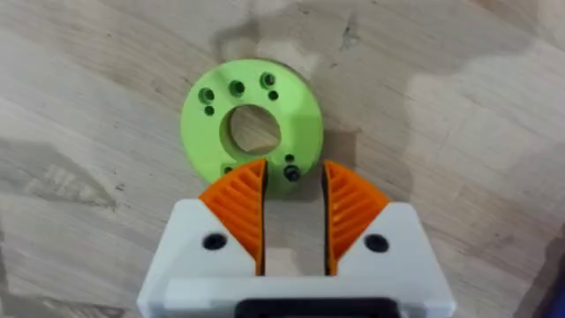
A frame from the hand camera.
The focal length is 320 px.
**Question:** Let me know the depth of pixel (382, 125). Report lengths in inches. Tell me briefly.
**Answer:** Depth: 8.4 inches.

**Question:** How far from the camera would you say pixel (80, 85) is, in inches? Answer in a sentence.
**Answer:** The camera is 8.6 inches from pixel (80, 85).

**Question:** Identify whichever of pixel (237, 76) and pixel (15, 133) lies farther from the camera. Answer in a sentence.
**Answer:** Pixel (15, 133) is farther.

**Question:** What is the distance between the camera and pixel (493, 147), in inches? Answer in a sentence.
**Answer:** I'd say 8.4 inches.

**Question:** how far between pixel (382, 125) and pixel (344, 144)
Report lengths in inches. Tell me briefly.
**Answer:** About 1.1 inches, straight-line.

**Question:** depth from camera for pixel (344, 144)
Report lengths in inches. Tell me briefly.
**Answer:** Looks like 8.6 inches.

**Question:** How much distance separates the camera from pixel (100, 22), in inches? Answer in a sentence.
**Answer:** It's 8.1 inches away.

